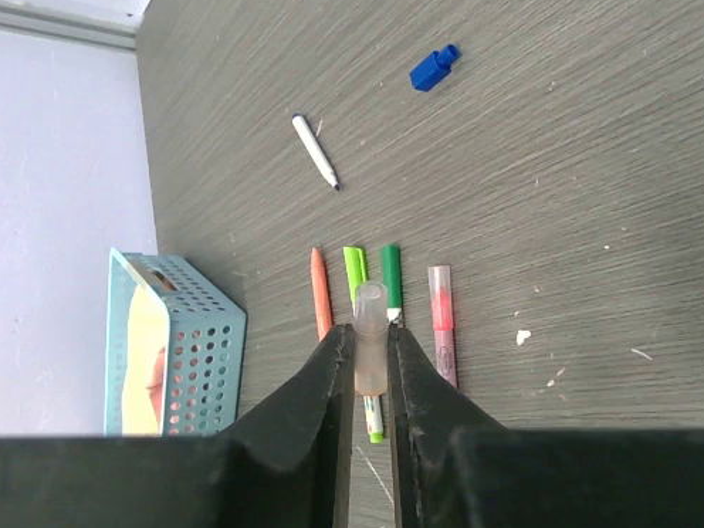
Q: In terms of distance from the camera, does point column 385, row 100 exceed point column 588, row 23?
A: Yes
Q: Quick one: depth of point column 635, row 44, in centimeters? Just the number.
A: 24.0
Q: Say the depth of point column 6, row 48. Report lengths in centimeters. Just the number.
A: 77.9
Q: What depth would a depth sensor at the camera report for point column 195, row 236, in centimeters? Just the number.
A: 67.1
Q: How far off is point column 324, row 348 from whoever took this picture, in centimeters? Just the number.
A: 12.4
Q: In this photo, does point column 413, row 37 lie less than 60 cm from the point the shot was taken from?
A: Yes
